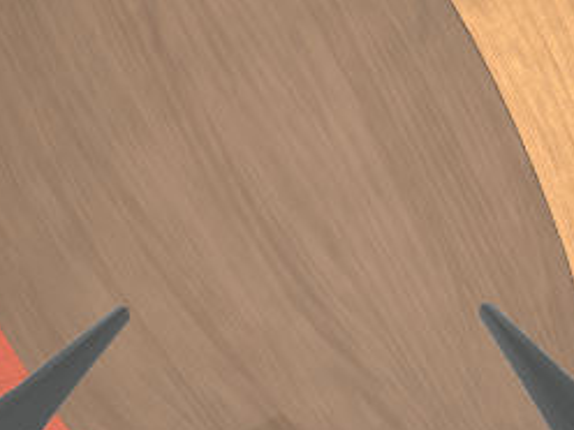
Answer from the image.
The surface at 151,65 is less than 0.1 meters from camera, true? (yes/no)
No
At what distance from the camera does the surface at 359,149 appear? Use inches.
6.7 inches
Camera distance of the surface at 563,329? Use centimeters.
18.0 centimeters
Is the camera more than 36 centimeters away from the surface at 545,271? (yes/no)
No
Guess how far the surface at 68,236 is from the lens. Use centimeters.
19.5 centimeters
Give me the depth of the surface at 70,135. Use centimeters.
18.3 centimeters
